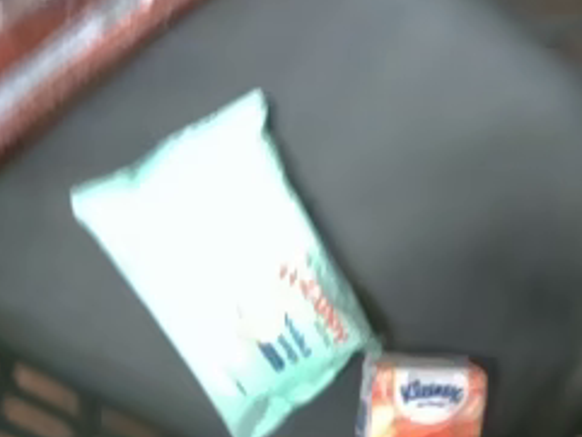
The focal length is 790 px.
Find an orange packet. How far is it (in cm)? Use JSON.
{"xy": [421, 392], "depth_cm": 34.9}
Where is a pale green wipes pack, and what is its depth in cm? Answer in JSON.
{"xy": [196, 220], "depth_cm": 31.7}
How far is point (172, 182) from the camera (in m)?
0.316
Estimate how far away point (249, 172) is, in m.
0.320
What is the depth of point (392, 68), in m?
0.345
